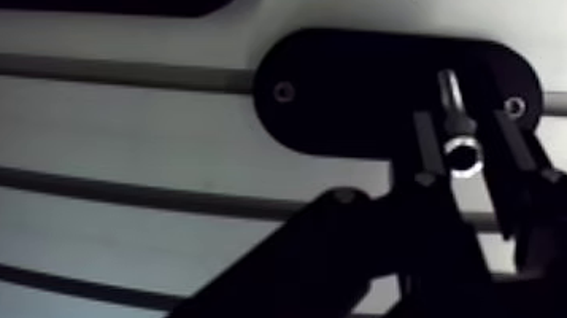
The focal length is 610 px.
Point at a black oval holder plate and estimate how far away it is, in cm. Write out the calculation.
Location: (345, 81)
Endpoints: (253, 88), (541, 106)
Size in pixels = √((541 - 253)² + (106 - 88)²) = 289 px
Real size ≈ 10.4 cm
Distance = focal length × real size / size in pixels = 610 × 10.4 / 289 = 22.0 cm
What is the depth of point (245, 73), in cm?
22.6
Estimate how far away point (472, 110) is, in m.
0.209
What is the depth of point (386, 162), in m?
0.230
